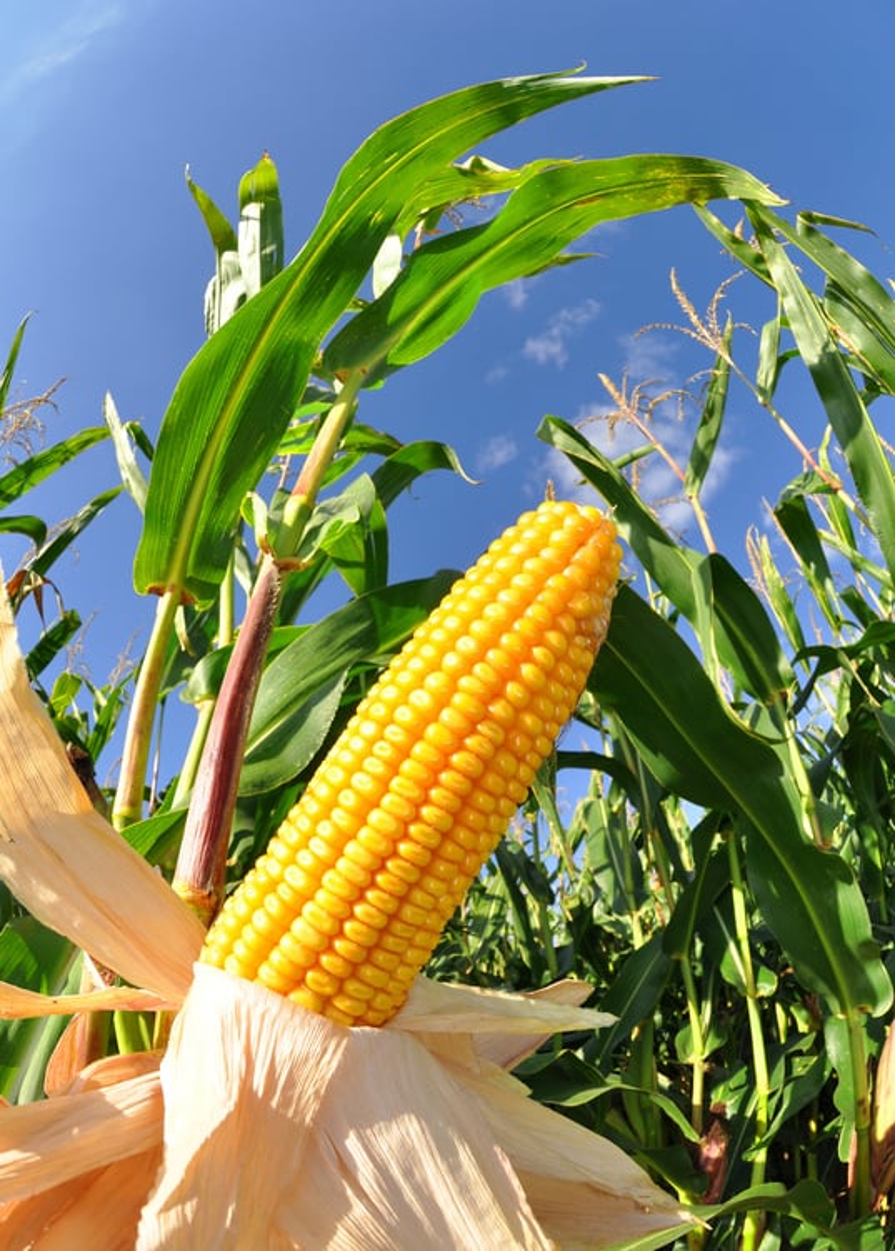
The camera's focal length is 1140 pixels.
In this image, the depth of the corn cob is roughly 31 cm.
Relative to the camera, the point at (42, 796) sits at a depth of 29 cm.
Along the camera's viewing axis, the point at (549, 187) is 42 cm out.
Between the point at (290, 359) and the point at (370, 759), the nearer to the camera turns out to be the point at (370, 759).
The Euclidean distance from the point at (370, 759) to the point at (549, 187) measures 24 cm.
